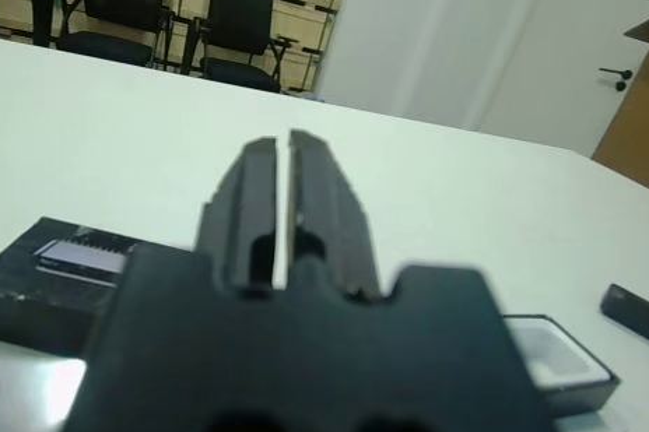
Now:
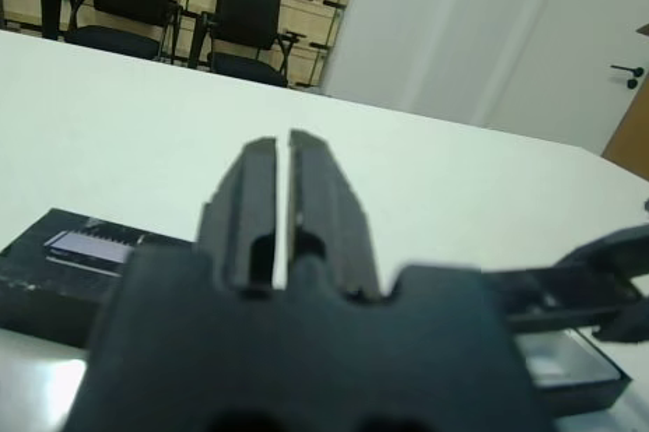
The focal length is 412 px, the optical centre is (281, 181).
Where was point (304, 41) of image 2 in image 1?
[296, 46]
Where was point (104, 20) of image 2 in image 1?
[95, 26]
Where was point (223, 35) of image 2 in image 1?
[215, 41]
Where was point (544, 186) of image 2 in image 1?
[535, 189]
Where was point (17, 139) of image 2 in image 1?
[7, 147]
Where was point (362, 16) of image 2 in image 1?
[354, 21]
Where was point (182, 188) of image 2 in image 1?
[174, 194]
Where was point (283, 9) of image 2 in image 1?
[275, 14]
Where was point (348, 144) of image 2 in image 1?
[341, 149]
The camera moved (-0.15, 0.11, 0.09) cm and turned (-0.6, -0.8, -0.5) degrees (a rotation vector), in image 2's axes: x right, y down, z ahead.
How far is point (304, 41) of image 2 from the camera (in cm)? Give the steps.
In image 1: (296, 46)
Lens distortion: small
With the camera's turn undone = (296, 46) rotated by (0.6, 0.8, 0.5) degrees = (303, 41)
Parallax in x = 303 - 304 = -1 px, too small to triangulate
Depth by eye ≈ 298.6 cm
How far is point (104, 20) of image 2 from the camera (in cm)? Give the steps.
In image 1: (95, 26)
Lens distortion: small
With the camera's turn undone = (95, 26) rotated by (0.6, 0.8, 0.5) degrees = (103, 20)
Parallax in x = 103 - 104 = -1 px, too small to triangulate
Depth by eye ≈ 269.3 cm
